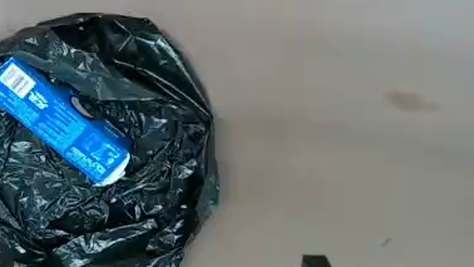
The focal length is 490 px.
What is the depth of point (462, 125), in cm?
62.4
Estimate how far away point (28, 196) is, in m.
0.64
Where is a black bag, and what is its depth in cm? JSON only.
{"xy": [107, 242], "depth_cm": 63.6}
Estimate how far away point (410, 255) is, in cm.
67.9
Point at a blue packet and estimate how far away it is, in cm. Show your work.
Position in the image: (49, 110)
Opposite edges: (44, 140), (77, 100)
Size in pixels = sqrt((77 - 44)**2 + (140 - 100)**2) = 52 px
Actual size ~ 6.1 cm
Distance = focal length * actual size / size in pixels = 490 * 6.1 / 52 = 57.5 cm
